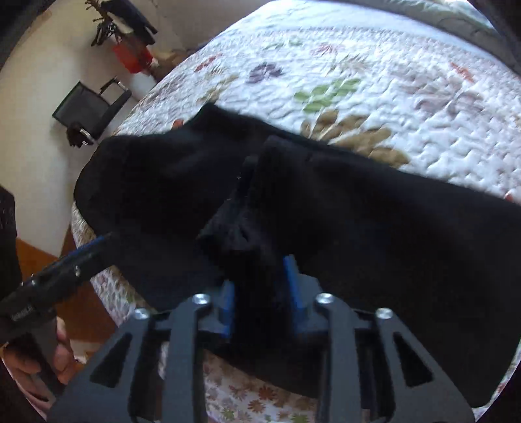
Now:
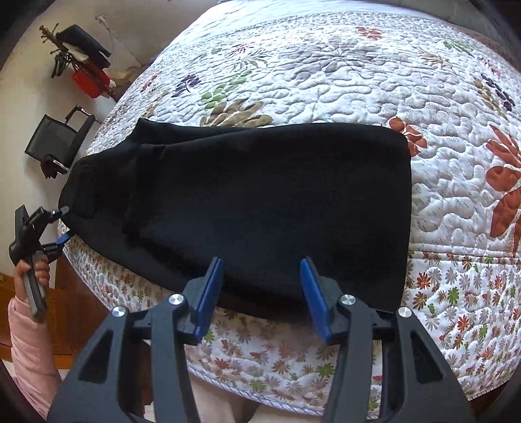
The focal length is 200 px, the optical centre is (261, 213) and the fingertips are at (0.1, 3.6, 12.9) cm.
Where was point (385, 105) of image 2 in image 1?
[502, 176]
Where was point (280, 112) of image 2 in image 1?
[415, 150]
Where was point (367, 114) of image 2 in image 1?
[492, 185]
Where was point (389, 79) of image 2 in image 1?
[500, 144]
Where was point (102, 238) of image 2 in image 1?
[129, 247]
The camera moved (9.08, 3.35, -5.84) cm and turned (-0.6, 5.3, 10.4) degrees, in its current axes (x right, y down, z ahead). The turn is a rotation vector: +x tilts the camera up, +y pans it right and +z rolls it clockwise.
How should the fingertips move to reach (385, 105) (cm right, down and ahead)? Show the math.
In image 1: (502, 176)
Lens distortion: too large to triangulate
Depth ≈ 15.6 cm
Right of the camera ≈ 12.9 cm
Down from the camera ≈ -11.3 cm
From the fingertips = (right, down, depth) − fingertips = (12.9, -11.3, 15.6) − (0.1, 3.6, 12.9) = (12.8, -14.9, 2.7) cm
Is that point where the fingertips would close? no
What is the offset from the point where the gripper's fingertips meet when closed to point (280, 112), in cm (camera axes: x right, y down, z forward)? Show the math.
In image 1: (415, 150)
Lens distortion: too large to triangulate
Depth ≈ 20.0 cm
Right of the camera ≈ 2.1 cm
Down from the camera ≈ -11.3 cm
From the fingertips = (right, down, depth) − fingertips = (2.1, -11.3, 20.0) − (0.1, 3.6, 12.9) = (2.0, -14.9, 7.1) cm
Is that point where the fingertips would close? no
